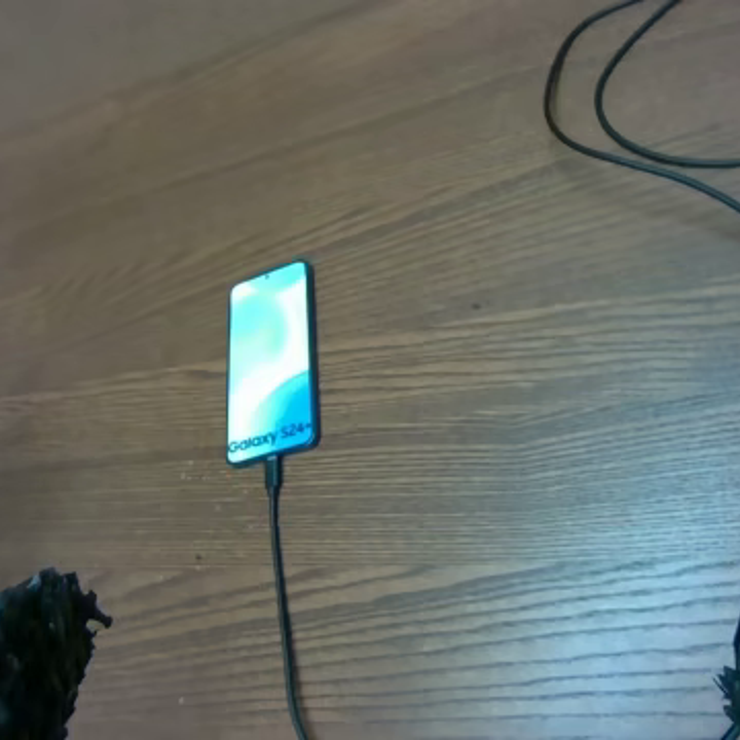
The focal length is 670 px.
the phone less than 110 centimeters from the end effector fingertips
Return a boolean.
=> true
